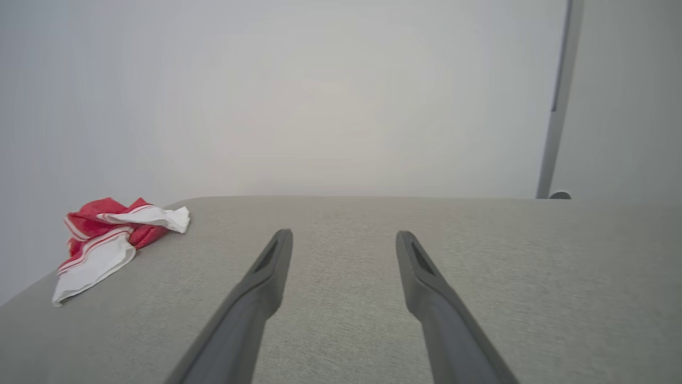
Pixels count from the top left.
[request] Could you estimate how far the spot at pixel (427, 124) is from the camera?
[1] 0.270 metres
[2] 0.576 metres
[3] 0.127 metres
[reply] [2]
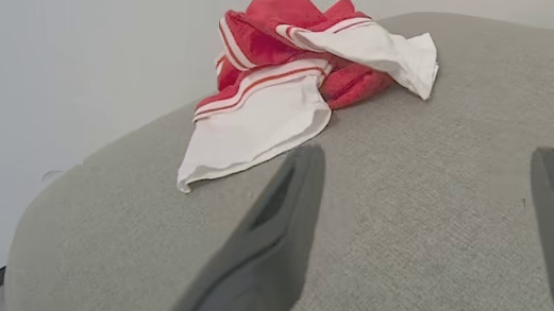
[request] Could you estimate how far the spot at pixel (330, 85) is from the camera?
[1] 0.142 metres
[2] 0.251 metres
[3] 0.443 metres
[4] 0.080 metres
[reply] [3]
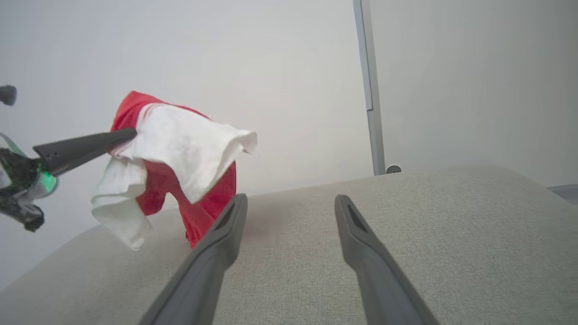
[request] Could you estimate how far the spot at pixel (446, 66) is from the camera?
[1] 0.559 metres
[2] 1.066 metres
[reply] [1]
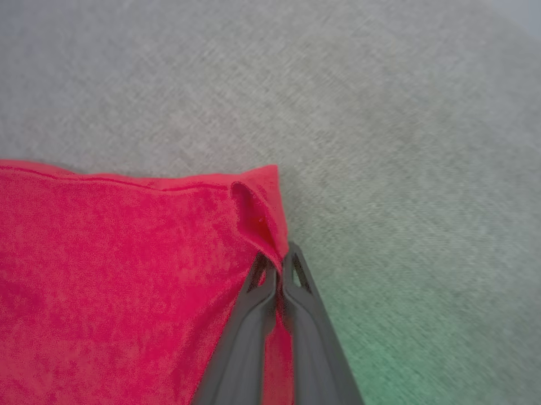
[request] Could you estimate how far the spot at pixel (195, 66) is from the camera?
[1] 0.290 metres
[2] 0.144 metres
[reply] [2]
